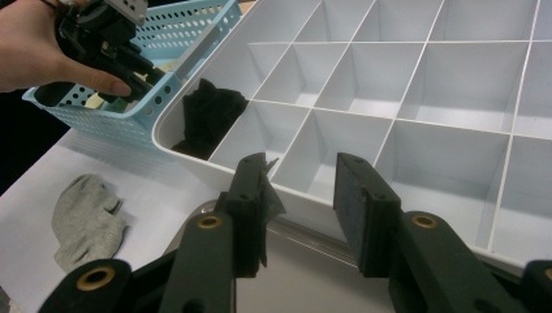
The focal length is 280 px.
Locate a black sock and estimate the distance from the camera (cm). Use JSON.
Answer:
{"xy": [208, 118], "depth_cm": 23.1}

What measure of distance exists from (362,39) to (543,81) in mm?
137

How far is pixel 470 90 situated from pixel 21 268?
479 millimetres

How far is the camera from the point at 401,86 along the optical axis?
0.835 feet

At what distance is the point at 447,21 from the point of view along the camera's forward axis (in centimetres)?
25.7

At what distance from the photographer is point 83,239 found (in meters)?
0.287

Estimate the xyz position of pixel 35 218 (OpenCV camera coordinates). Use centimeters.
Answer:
(-30.5, 7.9, 35.8)

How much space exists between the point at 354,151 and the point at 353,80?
7.6cm

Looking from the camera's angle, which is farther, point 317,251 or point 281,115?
point 281,115

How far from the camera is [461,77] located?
21.9cm

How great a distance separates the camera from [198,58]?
30.1 cm

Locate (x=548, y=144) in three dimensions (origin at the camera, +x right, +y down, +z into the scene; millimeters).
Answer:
(139, -6, 143)

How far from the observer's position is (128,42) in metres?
0.332

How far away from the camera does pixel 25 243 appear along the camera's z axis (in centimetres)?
33.5

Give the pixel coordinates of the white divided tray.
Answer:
[402, 78]

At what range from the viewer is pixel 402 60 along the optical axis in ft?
0.765

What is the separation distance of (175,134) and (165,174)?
0.260 ft

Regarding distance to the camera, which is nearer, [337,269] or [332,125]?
[337,269]

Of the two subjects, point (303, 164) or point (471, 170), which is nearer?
point (471, 170)
